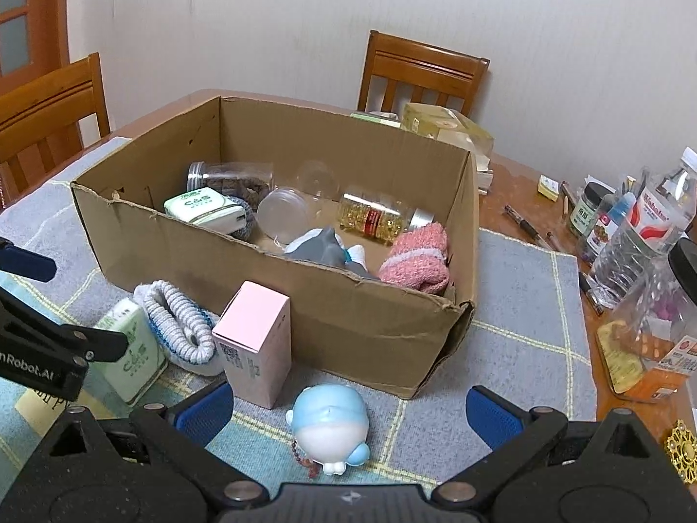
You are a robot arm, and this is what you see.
Would pulling the white-and-blue sock near (178,319) toward the blue round toy mean dragging it to the left in the image?

no

To get the green tissue pack out of the picture by the shortest sideways route, do I slide it left or right?

left

Which side of the blue round toy, left or right in the camera view, faces away from the white-and-blue sock near (178,319)?

right

